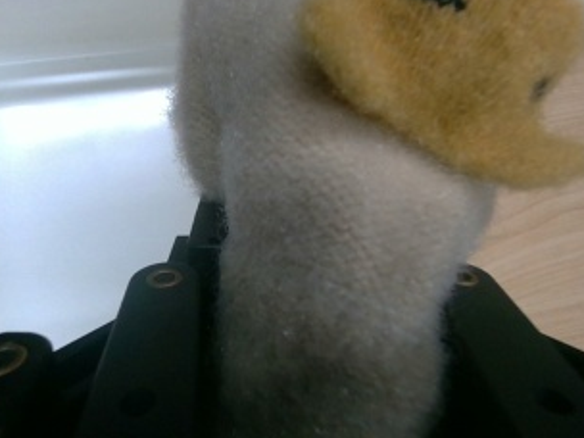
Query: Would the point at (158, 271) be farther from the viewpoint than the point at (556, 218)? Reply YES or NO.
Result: NO
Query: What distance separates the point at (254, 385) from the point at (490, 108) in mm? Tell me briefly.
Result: About 56 mm apart.
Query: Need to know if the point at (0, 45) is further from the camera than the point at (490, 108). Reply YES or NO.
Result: YES
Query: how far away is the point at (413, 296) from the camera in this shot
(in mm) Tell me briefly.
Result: Depth: 65 mm.
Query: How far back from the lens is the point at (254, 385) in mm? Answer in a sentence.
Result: It's roughly 68 mm from the lens.
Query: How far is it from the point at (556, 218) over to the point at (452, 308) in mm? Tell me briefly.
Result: Around 311 mm.
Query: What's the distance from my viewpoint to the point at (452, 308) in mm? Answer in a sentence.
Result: It's 74 mm away.
